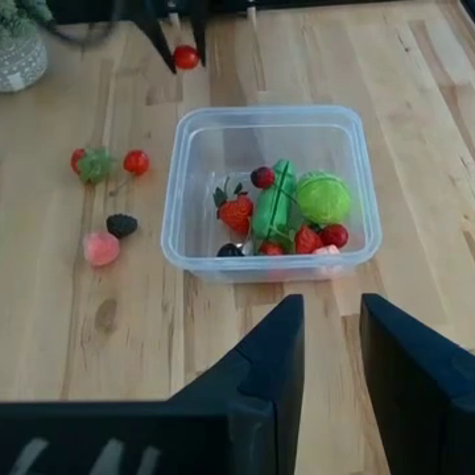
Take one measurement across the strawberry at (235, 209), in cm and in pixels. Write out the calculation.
Actual span ≈ 3.4 cm
Opposite edges: (216, 213), (252, 207)
Span in the image = √((252 − 216)² + (213 − 207)²) = 36 px
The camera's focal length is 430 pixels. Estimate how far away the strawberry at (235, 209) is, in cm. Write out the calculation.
Distance from the camera = focal length × actual span ÷ span in the image = 430 × 3.4 ÷ 36 = 40.6 cm
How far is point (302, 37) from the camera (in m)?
0.578
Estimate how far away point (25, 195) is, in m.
0.428
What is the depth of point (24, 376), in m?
0.334
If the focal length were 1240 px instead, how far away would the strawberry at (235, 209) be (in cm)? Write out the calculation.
Distance from the camera = focal length × actual span ÷ span in the image = 1240 × 3.4 ÷ 36 = 117.1 cm
